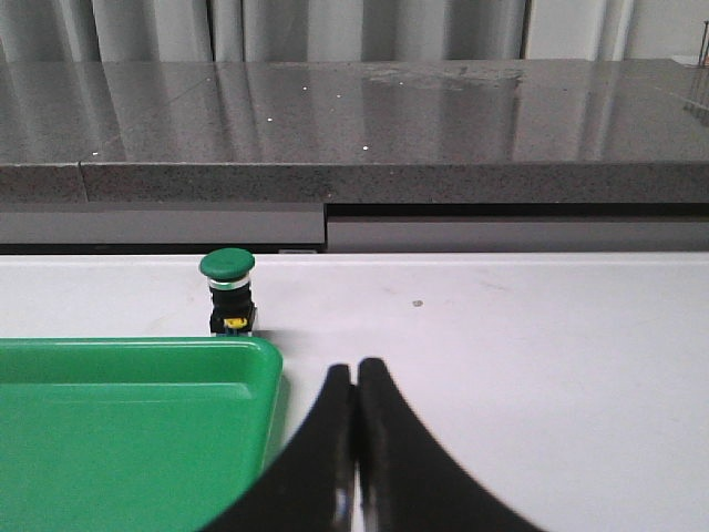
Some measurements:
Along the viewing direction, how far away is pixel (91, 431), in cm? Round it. The depth is 35 centimeters.
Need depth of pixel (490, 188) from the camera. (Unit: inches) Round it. Roughly 20 inches from the viewpoint.
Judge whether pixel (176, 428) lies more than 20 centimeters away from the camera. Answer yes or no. Yes.
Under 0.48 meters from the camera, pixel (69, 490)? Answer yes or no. Yes.
